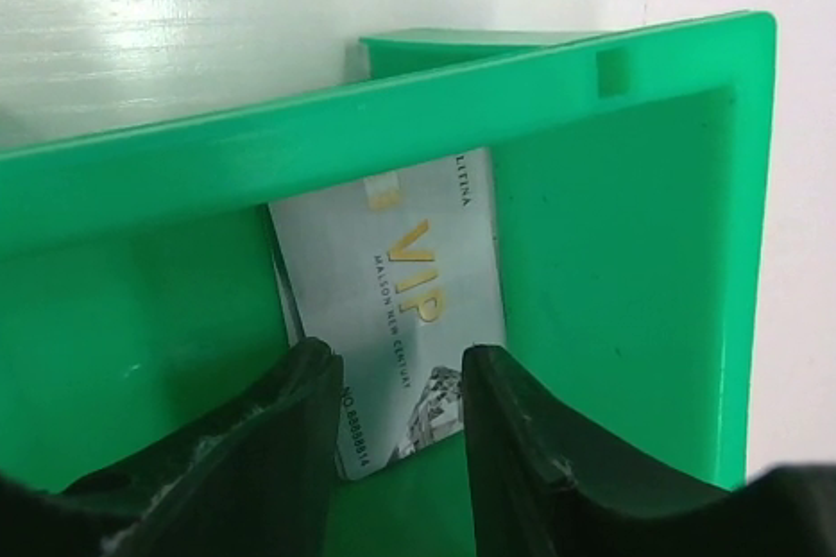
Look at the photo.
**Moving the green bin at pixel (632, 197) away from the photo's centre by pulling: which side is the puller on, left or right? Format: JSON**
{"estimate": "right"}

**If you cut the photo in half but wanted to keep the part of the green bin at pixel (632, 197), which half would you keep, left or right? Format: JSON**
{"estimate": "right"}

